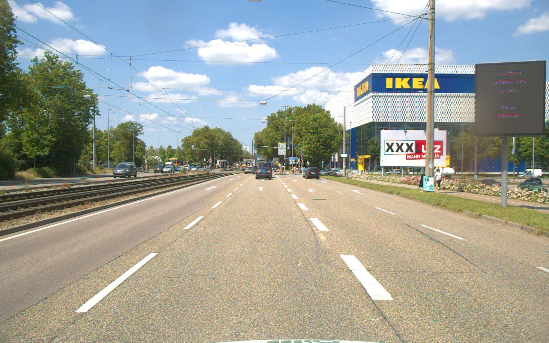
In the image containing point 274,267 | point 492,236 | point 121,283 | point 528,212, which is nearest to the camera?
point 121,283

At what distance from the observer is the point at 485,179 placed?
35.9 meters

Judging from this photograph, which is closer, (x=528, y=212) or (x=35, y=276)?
(x=35, y=276)

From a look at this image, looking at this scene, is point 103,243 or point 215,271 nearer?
point 215,271

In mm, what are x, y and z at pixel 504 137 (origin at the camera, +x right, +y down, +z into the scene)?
(8943, -1180, 18328)

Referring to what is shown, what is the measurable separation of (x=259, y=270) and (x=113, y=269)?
83.2 inches

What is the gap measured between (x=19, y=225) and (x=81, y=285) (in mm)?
6556

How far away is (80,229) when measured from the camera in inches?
425

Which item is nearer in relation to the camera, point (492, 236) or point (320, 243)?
point (320, 243)

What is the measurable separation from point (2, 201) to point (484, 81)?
18843 mm

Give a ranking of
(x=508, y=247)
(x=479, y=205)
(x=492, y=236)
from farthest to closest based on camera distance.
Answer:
(x=479, y=205), (x=492, y=236), (x=508, y=247)

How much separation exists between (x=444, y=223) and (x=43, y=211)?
480 inches

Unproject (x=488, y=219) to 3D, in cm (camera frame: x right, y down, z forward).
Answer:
(699, 162, 1537)

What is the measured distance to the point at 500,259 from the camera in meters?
7.93

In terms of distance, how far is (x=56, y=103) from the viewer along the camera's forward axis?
183 ft

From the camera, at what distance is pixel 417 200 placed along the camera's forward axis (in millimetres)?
23287

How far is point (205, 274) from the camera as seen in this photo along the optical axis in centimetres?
652

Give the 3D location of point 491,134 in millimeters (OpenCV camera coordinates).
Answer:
(8217, -1279, 17886)

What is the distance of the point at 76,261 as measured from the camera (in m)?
7.28

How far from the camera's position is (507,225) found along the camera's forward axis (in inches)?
541

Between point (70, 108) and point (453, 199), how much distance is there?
1975 inches

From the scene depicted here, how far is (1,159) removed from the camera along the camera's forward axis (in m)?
46.3

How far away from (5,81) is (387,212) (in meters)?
38.8
